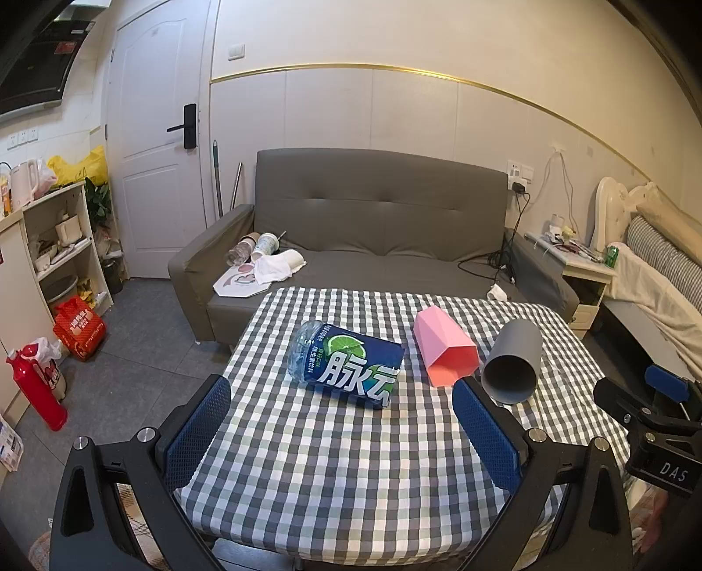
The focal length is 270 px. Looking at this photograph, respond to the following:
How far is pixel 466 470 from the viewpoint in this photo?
0.651ft

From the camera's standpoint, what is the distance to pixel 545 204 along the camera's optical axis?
3.572 feet

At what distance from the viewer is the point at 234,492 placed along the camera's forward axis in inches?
6.92

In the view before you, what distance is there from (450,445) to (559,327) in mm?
368

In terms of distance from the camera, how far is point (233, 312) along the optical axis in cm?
82.7

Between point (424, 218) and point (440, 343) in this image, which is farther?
point (424, 218)

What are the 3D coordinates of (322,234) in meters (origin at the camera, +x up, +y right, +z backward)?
(0.285, -0.081, -1.152)

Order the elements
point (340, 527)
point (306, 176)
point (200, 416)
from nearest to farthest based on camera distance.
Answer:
point (200, 416) → point (340, 527) → point (306, 176)

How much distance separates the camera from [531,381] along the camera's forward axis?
24.9 centimetres

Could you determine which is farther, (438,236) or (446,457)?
(438,236)

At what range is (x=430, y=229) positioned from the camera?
1103mm

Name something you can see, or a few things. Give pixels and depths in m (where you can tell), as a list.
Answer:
- grey round cup (513,361)
- shelf (57,246)
- grey sofa (377,220): 1.111 m
- pink faceted cup (444,349): 0.270 m
- checked tablecloth (334,448): 0.225 m
- blue-labelled water bottle (347,365)

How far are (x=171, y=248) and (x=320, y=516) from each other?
1.694 meters

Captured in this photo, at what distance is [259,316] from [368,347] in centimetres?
20.7

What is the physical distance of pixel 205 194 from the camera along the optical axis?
1.235 metres

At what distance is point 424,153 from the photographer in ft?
3.485

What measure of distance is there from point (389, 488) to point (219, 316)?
2.630ft

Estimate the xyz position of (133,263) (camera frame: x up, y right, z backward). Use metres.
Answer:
(0.260, -1.478, -1.496)
